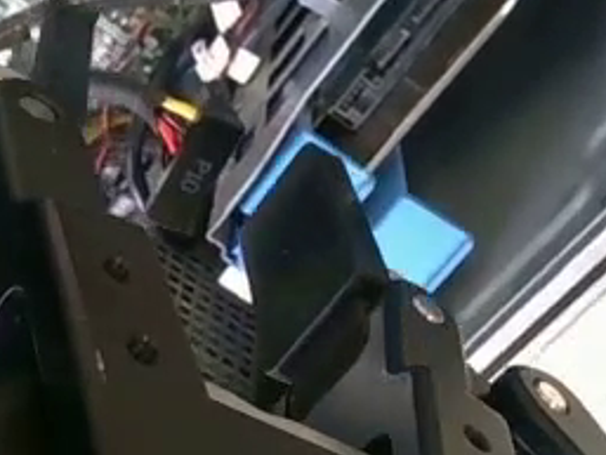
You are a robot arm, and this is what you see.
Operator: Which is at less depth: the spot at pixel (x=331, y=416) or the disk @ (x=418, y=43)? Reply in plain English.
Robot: Going with the spot at pixel (x=331, y=416).
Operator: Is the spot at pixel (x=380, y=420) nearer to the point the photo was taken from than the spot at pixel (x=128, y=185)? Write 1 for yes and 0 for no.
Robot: 1
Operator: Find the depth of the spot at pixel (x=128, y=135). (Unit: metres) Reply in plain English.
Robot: Its depth is about 0.300 meters.
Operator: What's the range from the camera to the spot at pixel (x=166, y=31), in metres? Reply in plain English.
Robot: 0.341 meters or so.
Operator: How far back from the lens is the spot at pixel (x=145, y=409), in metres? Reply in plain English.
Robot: Somewhere near 0.077 meters.
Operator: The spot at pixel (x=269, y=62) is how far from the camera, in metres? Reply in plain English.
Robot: 0.290 meters from the camera.
